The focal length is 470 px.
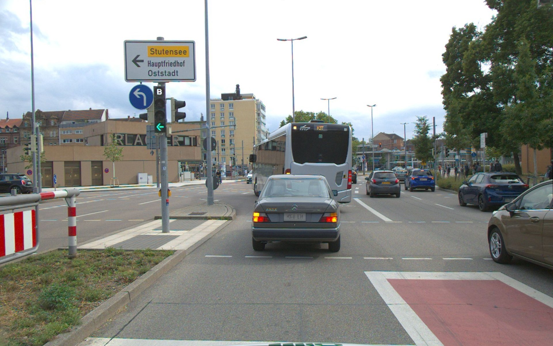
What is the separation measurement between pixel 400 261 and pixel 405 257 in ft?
1.13

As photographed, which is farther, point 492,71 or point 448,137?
point 492,71

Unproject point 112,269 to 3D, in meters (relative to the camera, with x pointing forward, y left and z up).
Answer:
(7.01, 2.53, -1.42)

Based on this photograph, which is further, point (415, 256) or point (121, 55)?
point (121, 55)

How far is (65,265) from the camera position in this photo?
7232 mm

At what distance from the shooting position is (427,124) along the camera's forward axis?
166ft

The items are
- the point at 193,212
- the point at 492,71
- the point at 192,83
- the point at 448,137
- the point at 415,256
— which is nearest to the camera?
the point at 415,256

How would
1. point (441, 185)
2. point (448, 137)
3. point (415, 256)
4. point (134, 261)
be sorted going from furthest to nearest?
point (441, 185), point (448, 137), point (415, 256), point (134, 261)

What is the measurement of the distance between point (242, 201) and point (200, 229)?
11.2m

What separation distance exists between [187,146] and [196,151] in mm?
1553

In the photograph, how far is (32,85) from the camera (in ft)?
96.8

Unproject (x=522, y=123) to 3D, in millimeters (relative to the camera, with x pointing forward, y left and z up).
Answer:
(19242, -9996, 1834)

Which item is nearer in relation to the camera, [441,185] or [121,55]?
[121,55]

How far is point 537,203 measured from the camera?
710cm

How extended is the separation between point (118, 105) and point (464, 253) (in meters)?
8.34

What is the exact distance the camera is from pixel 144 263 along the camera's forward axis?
7.21 meters

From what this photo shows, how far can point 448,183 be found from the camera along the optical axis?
33.0 m

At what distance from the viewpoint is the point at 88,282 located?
241 inches

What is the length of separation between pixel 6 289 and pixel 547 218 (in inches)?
282

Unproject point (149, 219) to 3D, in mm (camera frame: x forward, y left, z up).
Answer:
(14958, 4222, -1516)

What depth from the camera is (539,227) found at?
662 centimetres

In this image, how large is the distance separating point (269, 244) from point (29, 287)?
3.63m

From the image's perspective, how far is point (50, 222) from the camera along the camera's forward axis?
14556 millimetres
